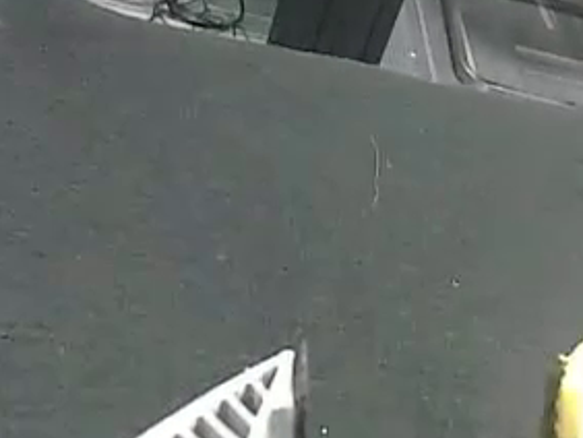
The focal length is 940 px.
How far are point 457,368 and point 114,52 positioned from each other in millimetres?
181

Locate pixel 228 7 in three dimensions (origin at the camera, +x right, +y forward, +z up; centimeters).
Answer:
(-10.3, 151.8, 34.5)

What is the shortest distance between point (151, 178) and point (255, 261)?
4.8 cm

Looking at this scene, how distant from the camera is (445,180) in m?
0.37

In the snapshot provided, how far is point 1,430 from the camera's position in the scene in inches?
10.10

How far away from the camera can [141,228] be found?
12.32 inches

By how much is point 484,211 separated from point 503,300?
4.3 cm

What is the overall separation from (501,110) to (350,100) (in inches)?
2.86

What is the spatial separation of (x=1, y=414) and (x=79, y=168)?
95 mm

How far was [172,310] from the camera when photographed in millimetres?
293

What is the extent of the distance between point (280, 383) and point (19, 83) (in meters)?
0.26

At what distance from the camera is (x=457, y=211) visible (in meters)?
0.35

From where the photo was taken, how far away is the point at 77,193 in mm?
317

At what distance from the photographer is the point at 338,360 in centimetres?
29.5

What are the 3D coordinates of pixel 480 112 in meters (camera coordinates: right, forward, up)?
(0.083, 0.405, 0.046)

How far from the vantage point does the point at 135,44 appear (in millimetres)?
379

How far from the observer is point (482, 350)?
311mm

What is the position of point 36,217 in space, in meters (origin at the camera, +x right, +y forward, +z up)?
(-0.081, 0.307, 0.001)
